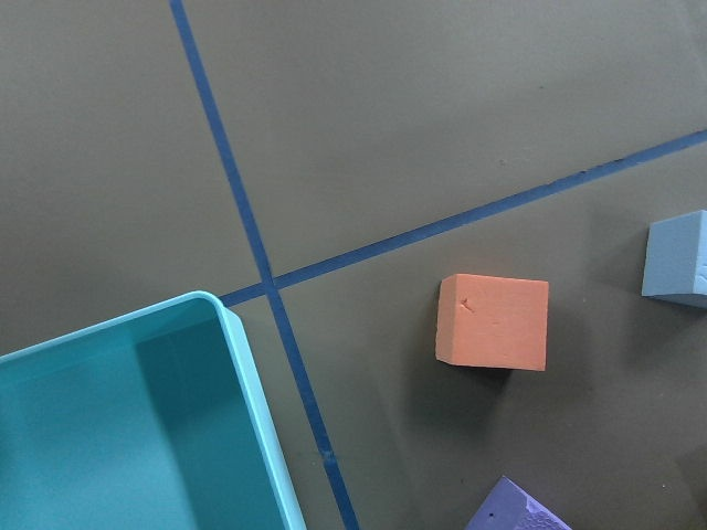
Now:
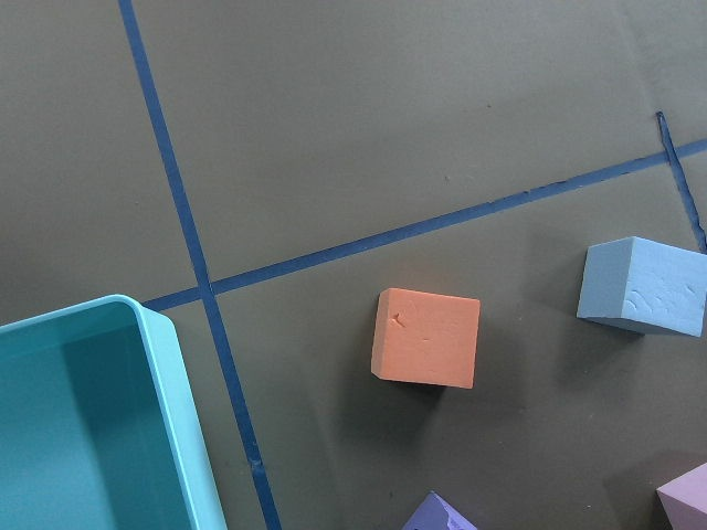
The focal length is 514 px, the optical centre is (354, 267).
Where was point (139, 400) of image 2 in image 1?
[212, 395]
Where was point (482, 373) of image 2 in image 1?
[551, 356]
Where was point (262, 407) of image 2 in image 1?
[330, 398]
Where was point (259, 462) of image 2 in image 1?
[330, 452]
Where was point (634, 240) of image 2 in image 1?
[702, 213]
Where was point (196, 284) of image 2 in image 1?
[259, 280]
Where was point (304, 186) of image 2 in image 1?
[360, 177]
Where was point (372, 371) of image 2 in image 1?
[439, 358]
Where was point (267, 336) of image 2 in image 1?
[332, 328]
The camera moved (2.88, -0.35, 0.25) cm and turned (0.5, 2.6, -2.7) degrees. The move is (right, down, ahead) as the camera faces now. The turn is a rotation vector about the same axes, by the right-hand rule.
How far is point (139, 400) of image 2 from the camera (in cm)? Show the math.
Match in image 1: (212, 395)
Lens distortion: small
Without the rotation = (212, 395) rotated by (-0.5, -2.6, 2.7) degrees = (180, 394)
Disparity in x = 180 − 139 = 41 px
Pixels from centre = 180 − 354 = -174 px
Depth = (focal length × move right − pixels from centre × move ahead) / disparity = (514 × 2.88 − (-174) × 0.25) / 41 = (1480.32 − (-43.5)) / 41 = 1523.82 / 41 = 37.2 cm
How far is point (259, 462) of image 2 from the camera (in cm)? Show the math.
Match in image 1: (330, 452)
Lens distortion: small
Without the rotation = (330, 452) rotated by (-0.5, -2.6, 2.7) degrees = (298, 456)
Disparity in x = 298 − 259 = 39 px
Pixels from centre = 298 − 354 = -56 px
Depth = (focal length × move right − pixels from centre × move ahead) / disparity = (514 × 2.88 − (-56) × 0.25) / 39 = (1480.32 − (-14)) / 39 = 1494.32 / 39 = 38.3 cm
